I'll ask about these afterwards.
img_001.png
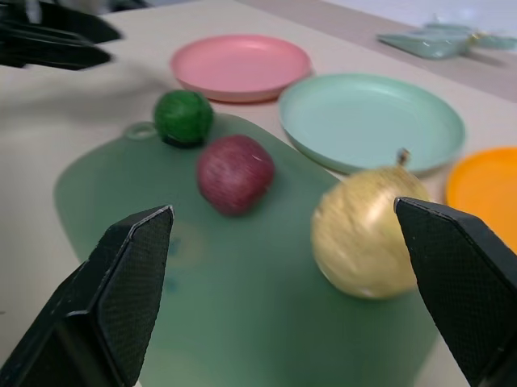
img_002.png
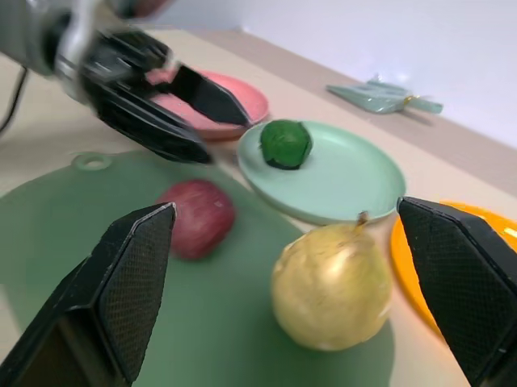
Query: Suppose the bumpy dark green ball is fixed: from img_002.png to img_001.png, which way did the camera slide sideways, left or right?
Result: Right.
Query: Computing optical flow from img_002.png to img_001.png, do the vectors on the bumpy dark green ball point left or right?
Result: Left.
